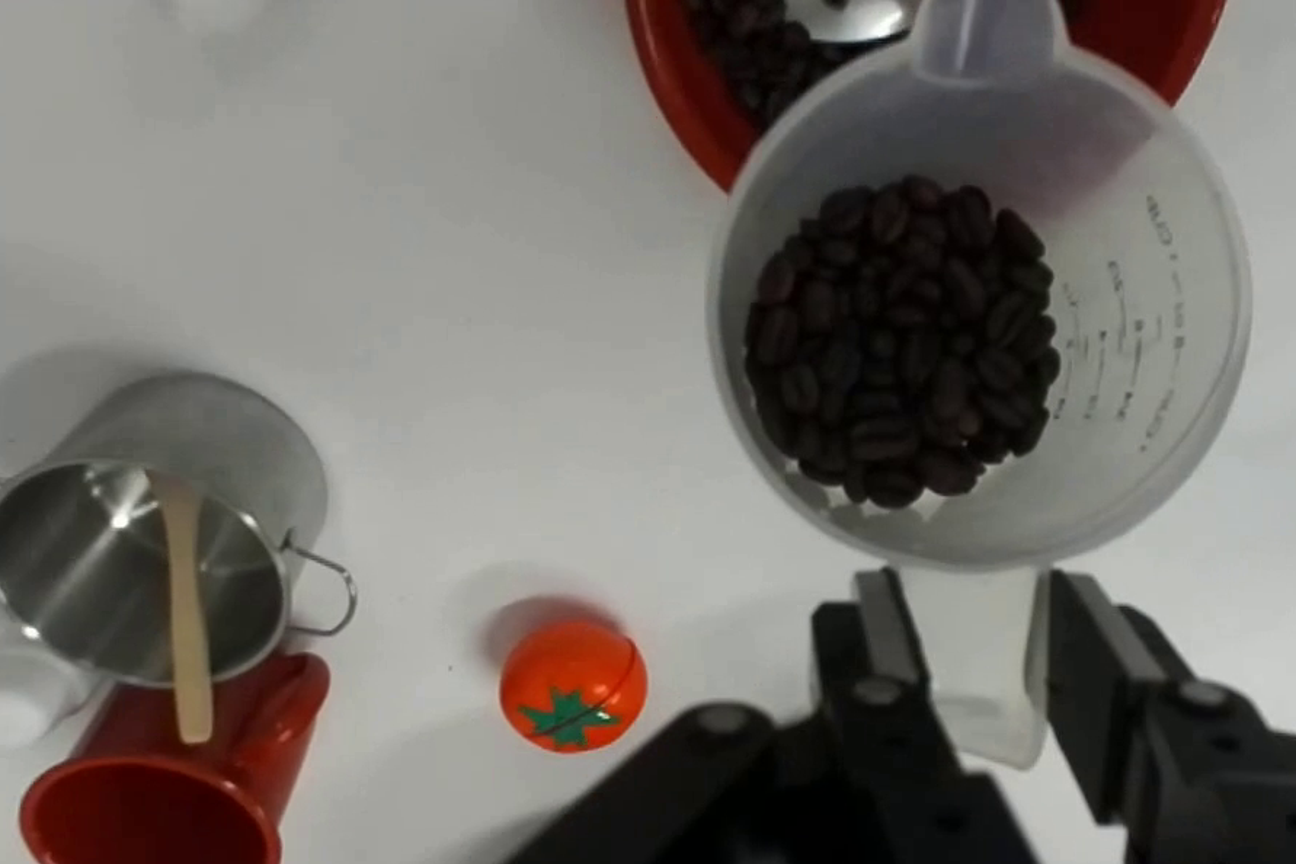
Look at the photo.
(1) Toward the bowl @ [682, 96]: does the toy tomato @ [572, 684] go closer to the camera or farther from the camera?
Solution: closer
(2) Can you tell me if the toy tomato @ [572, 684] is narrow enough for a gripper that opens to 100 mm? Answer yes or no.
Solution: yes
(3) Please state whether the bowl @ [682, 96] is down or up from the toy tomato @ [572, 684] in the image frame.
Solution: up
